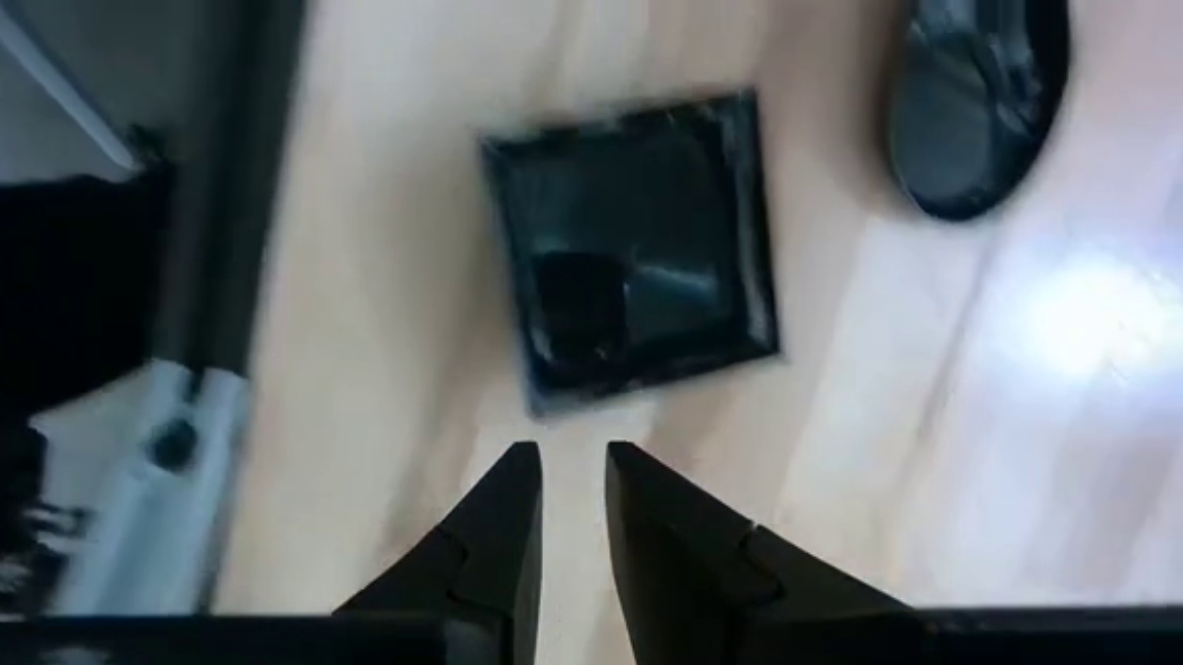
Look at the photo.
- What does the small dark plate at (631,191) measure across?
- about 5.8 cm
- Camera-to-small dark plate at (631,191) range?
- about 14.4 cm
